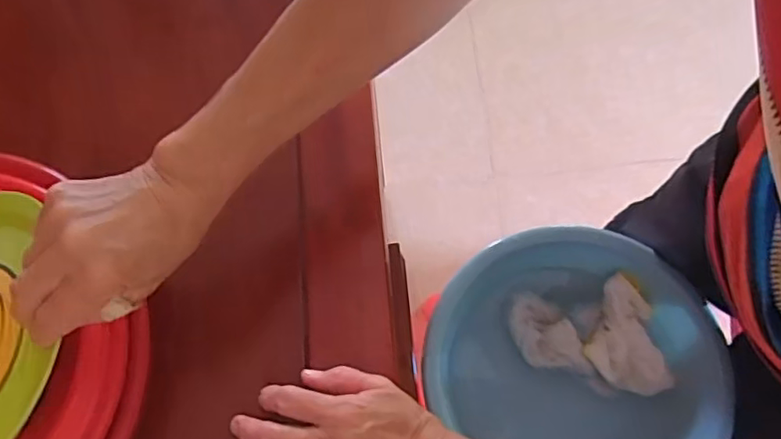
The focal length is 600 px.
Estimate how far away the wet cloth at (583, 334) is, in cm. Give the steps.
Opposite edges: (513, 299), (674, 385)
Actual size ~ 21.4 cm
Apparent size = sqrt((674 - 513)**2 + (385 - 299)**2) = 183 px
Distance from the camera = focal length * actual size / apparent size = 600 * 21.4 / 183 = 70.2 cm
